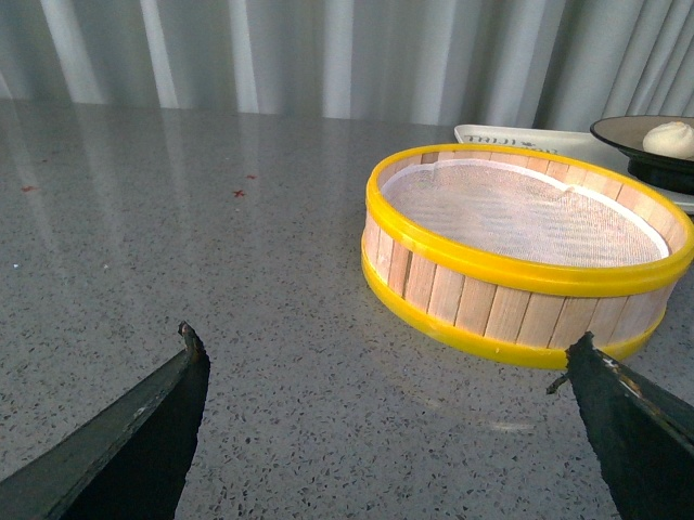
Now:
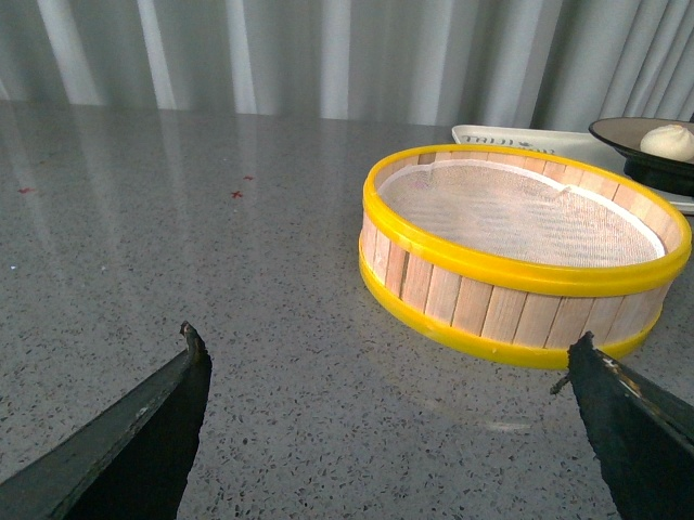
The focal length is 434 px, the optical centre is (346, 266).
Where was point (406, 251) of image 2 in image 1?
[409, 251]
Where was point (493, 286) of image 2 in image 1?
[497, 286]
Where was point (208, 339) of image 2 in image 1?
[211, 338]
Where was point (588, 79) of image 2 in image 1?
[591, 79]
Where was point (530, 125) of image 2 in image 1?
[533, 125]
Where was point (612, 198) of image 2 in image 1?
[615, 198]
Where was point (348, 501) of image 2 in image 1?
[351, 500]
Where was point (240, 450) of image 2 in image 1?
[243, 449]
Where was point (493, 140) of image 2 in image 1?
[496, 140]
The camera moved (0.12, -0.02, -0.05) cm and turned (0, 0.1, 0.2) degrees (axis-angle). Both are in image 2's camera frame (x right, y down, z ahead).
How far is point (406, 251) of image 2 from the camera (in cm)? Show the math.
Same point in image 1: (409, 251)
Lens distortion: small
Corrected for the turn = (409, 251) rotated by (0, -0.1, -0.2) degrees = (408, 251)
Disparity in x = 408 - 406 = 2 px, too small to triangulate
Depth by eye: about 25.6 cm
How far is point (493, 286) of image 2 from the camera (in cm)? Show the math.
Same point in image 1: (497, 286)
Lens distortion: small
Corrected for the turn = (497, 286) rotated by (0, -0.1, -0.2) degrees = (496, 285)
Disparity in x = 496 - 493 = 3 px, too small to triangulate
Depth by eye: about 23.1 cm
